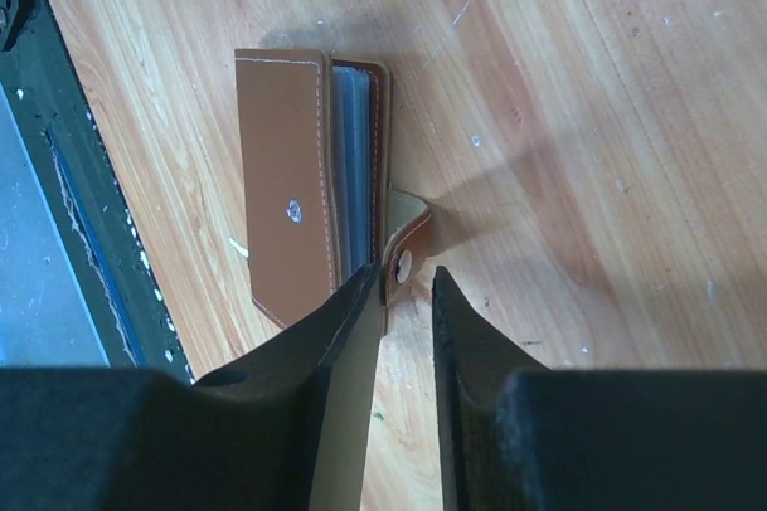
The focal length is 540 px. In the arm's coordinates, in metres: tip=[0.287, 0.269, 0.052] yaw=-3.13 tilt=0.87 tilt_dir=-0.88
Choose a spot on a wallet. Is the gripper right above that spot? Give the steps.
Wallet: pixel (330, 220)
Going straight down, the gripper lands at: (467, 247)
Gap right in the image ≈ -0.032 m
Gap up in the image ≈ 0.009 m
Image right, in the arm's axes = (cos(yaw), sin(yaw)) = (cos(-3.13), sin(-3.13)) = (-1.000, -0.012)
Image up, in the arm's axes = (-sin(yaw), cos(yaw)) = (0.012, -1.000)
Move = gap right × image right + gap up × image up = -0.032 × (-1.000, -0.012) + 0.009 × (0.012, -1.000) = (0.032, -0.009) m
New position = tip + move = (0.287, 0.269) + (0.032, -0.009) = (0.319, 0.260) m
Distance to move = √(0.032² + (-0.009)²) = 0.033 m
Lined up (within 0.02 m)? 0.033 ≥ 0.02, so no
